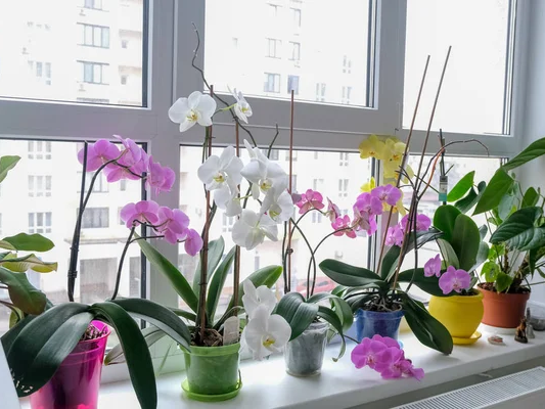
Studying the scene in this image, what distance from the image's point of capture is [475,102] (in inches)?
75.9

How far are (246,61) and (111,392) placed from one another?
0.88 metres

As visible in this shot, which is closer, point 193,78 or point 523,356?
point 193,78

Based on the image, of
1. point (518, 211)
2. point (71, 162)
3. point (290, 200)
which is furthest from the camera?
point (518, 211)

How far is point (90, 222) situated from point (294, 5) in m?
0.81

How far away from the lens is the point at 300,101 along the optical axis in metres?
1.47

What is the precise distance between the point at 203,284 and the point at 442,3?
1301 mm

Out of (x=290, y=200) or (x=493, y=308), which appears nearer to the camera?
(x=290, y=200)

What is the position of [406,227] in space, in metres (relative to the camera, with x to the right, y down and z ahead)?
(0.35, 0.06, 1.40)

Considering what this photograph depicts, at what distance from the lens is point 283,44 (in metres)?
1.49

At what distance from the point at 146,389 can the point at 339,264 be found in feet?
2.21

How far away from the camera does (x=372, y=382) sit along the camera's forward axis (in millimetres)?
1292

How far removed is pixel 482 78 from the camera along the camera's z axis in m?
1.93

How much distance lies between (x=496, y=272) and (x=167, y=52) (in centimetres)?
118

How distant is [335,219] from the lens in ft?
4.55

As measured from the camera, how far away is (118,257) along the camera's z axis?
128 cm

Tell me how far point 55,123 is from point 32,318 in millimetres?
419

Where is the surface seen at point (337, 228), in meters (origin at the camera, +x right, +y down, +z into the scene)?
(0.17, 0.06, 1.40)

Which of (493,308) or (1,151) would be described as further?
(493,308)

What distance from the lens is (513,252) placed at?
170 centimetres

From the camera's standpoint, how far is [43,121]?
1.12 metres

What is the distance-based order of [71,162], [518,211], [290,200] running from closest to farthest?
[290,200] < [71,162] < [518,211]

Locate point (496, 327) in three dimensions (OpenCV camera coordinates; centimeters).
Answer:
(71, 39, 168)
